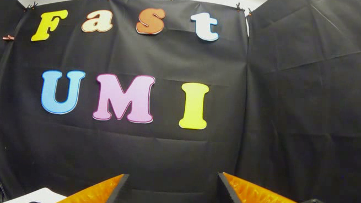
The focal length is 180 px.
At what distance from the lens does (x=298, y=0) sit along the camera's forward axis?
2.375 feet

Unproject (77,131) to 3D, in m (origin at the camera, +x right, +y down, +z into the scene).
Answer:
(-0.604, 0.206, 0.931)

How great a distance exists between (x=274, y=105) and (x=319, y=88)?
29.8 cm

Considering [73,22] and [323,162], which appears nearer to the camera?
[323,162]

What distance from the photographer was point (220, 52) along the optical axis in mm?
1172

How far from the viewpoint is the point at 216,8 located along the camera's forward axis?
1.25m

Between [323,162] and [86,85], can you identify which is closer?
[323,162]

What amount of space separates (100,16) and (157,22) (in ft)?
1.47

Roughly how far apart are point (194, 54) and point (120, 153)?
2.764ft

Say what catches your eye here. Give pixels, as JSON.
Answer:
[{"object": "white tank", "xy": [38, 196]}]

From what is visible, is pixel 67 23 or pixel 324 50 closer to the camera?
pixel 324 50

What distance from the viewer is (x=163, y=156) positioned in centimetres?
97.8

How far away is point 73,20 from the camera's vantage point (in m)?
1.07

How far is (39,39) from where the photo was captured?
39.17 inches

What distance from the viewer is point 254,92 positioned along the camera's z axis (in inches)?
42.14

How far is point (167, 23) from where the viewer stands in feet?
3.82

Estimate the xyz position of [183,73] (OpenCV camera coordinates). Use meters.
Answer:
(0.017, -0.199, 1.104)

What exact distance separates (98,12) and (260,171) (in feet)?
5.44
